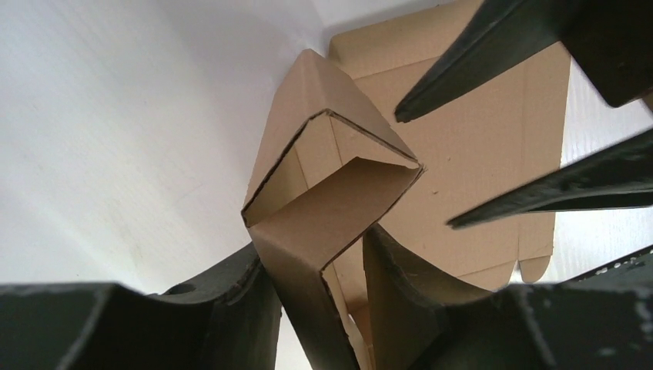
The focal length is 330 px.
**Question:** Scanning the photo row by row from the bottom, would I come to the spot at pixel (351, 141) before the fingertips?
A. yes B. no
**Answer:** B. no

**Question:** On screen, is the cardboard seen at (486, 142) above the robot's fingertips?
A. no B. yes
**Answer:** B. yes

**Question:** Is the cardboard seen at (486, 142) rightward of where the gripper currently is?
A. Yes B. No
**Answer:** A. Yes

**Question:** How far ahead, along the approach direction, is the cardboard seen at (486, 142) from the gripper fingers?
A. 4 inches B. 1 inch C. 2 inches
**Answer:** A. 4 inches

